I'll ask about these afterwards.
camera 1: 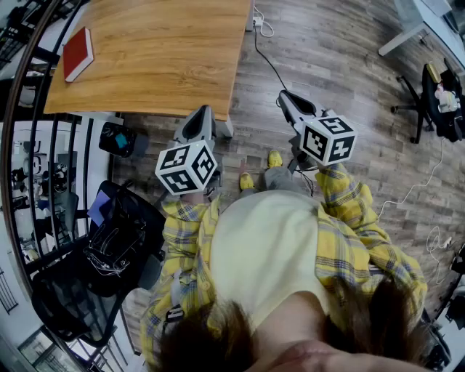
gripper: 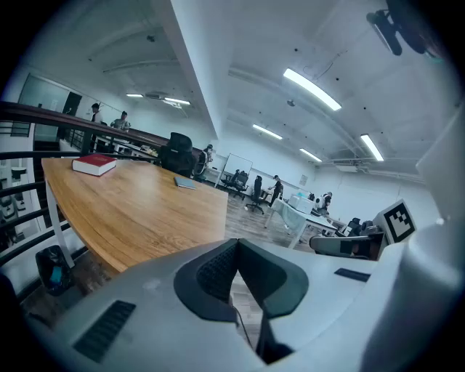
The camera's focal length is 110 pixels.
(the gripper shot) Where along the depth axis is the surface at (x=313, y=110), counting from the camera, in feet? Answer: 7.2 ft.
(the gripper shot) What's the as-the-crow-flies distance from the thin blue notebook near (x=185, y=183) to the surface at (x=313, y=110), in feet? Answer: Around 11.4 ft.
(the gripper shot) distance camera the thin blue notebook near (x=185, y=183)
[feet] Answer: About 2.5 ft from the camera.
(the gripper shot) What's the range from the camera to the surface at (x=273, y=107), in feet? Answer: Approximately 9.6 ft.
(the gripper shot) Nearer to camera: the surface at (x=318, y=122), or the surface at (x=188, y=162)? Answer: The surface at (x=188, y=162), I think.
